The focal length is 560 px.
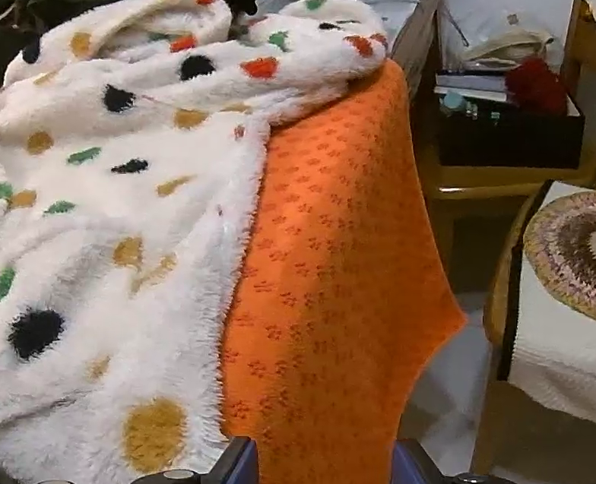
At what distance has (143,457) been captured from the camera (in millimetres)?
251

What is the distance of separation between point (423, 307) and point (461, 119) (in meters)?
0.43

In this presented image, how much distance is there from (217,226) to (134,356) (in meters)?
0.11

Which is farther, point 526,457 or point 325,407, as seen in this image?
point 526,457

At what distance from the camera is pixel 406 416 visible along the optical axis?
46.06 inches

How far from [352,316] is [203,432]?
231 millimetres

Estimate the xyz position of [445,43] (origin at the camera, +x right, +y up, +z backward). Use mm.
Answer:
(335, 472, -1245)

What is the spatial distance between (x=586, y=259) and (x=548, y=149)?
0.31 meters

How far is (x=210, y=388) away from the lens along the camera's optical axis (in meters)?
0.27

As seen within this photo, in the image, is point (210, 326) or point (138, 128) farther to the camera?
point (138, 128)

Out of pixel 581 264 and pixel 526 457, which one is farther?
pixel 526 457

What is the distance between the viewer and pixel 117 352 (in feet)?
0.95

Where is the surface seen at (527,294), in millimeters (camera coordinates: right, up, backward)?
(337, -72, -788)

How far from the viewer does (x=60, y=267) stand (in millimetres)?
348

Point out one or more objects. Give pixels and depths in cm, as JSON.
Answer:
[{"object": "orange cloth", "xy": [335, 232], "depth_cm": 42.8}, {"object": "fleece garment", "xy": [77, 201], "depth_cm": 44.3}]

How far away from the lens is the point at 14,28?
85.8 centimetres

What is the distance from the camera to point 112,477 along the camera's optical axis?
10.04 inches

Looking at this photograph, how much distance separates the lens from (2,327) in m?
0.32
